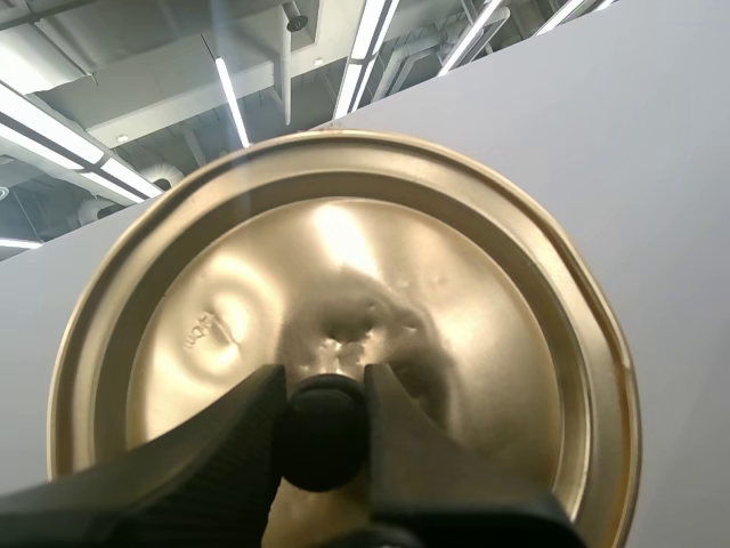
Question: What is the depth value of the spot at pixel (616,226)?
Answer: 43.6 cm.

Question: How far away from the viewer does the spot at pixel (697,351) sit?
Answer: 40.0 cm.

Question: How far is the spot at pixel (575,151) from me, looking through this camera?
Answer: 43.4 cm.

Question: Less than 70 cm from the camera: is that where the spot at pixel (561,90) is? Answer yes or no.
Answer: Yes.

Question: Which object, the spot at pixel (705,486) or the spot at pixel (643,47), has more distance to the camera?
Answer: The spot at pixel (643,47).

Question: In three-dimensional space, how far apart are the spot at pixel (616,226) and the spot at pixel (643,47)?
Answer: 18.8 cm.

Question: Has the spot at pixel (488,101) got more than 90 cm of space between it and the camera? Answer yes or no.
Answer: No.

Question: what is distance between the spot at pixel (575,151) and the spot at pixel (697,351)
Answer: 21.7 cm.

